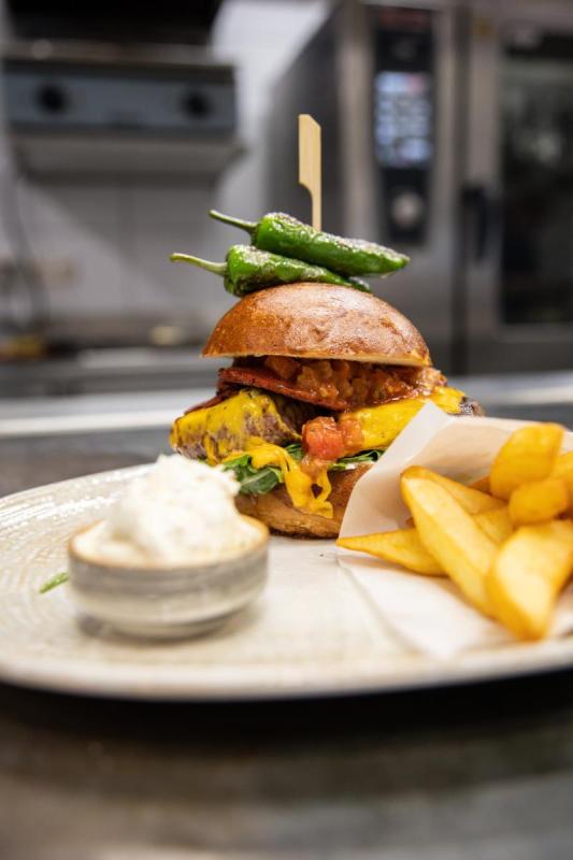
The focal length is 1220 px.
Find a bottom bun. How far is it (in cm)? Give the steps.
Pixel: (297, 518)
Edge pixels: (242, 513), (349, 497)
Apparent span = sqrt((349 - 242)^2 + (513 - 497)^2) = 108 px
Real span ≈ 4.9 cm
Distance = focal length * real span / apparent span = 1220 * 4.9 / 108 = 55.4 cm
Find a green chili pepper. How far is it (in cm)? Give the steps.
Pixel: (318, 246)
Edge pixels: (211, 216), (402, 268)
Apparent span = sqrt((402 - 211)^2 + (268 - 216)^2) = 198 px
Real span ≈ 9.6 cm
Distance = focal length * real span / apparent span = 1220 * 9.6 / 198 = 59.2 cm
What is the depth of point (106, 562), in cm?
41.2
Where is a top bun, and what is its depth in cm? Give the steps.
Pixel: (317, 326)
Edge pixels: (218, 321), (420, 334)
Apparent span = sqrt((420 - 218)^2 + (334 - 321)^2) = 202 px
Real span ≈ 9.3 cm
Distance = focal length * real span / apparent span = 1220 * 9.3 / 202 = 56.2 cm
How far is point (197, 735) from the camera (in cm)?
38.1
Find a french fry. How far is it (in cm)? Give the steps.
Pixel: (450, 536)
Edge pixels: (407, 470), (491, 613)
Apparent span = sqrt((491 - 407)^2 + (613 - 470)^2) = 166 px
Real span ≈ 6.0 cm
Distance = focal length * real span / apparent span = 1220 * 6.0 / 166 = 44.1 cm
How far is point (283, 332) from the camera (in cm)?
55.2
